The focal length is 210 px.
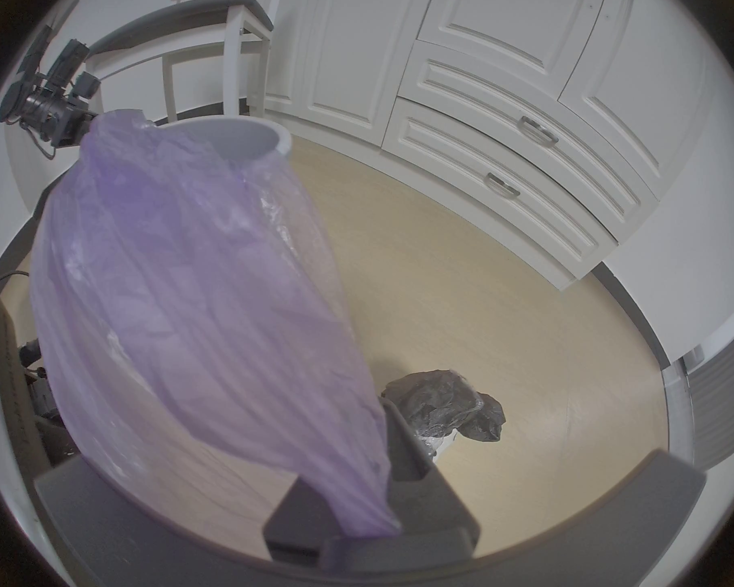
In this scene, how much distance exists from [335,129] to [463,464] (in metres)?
0.993

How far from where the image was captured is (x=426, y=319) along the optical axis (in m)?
0.372

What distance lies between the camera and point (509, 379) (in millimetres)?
339

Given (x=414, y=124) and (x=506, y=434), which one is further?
(x=414, y=124)

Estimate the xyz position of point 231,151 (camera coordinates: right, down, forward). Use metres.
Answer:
(-0.157, -0.164, 0.186)

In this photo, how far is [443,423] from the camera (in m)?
0.140

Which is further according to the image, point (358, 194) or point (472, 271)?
point (358, 194)

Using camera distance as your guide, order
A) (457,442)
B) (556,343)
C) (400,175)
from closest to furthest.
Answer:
1. (457,442)
2. (556,343)
3. (400,175)

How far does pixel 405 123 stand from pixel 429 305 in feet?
1.821

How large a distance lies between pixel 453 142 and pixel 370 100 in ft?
0.983

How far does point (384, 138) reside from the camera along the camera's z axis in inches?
23.24

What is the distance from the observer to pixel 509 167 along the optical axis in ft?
1.477

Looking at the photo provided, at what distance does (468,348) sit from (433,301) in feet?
0.362

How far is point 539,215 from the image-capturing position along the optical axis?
1.569ft

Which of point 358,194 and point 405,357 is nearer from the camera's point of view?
point 405,357

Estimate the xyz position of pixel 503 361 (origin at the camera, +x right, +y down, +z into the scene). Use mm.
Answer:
(268, 134, 359)

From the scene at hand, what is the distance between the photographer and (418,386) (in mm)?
149

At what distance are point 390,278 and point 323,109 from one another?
70.8 cm

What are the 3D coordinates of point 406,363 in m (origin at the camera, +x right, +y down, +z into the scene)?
(0.061, 0.109, 0.315)

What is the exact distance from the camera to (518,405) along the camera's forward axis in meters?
0.311

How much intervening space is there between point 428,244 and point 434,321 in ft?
0.712

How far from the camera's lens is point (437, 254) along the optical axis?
48.9 centimetres

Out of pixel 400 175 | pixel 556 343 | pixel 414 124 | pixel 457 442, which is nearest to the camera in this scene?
pixel 457 442
